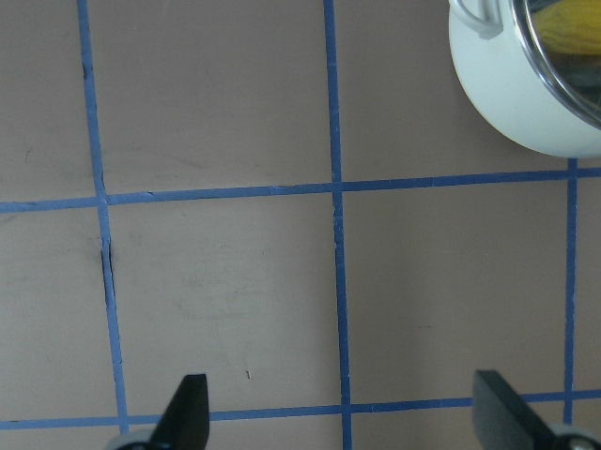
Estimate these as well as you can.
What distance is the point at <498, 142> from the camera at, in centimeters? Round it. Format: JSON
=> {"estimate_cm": 44}
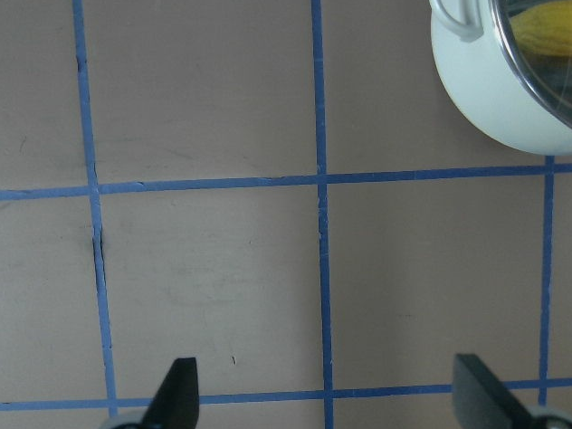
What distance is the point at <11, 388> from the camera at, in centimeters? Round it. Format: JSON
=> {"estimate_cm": 47}
